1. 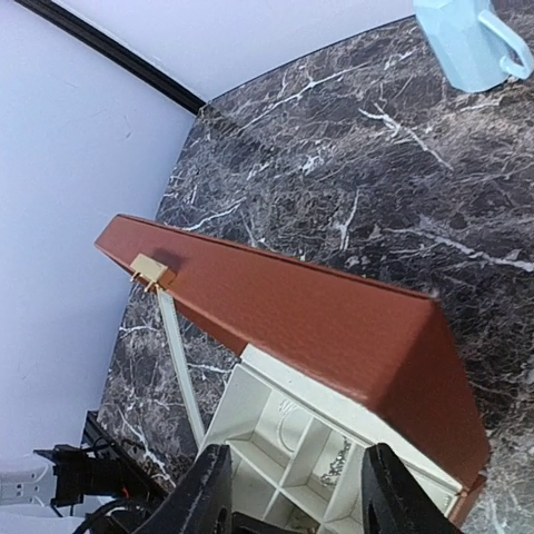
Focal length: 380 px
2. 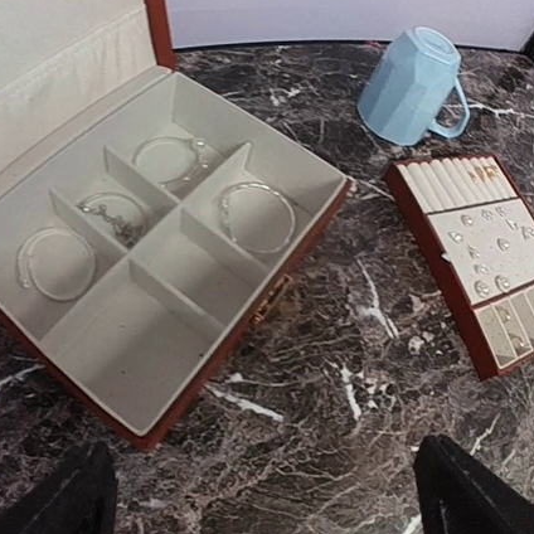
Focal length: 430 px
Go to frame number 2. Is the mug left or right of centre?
Right
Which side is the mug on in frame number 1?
Right
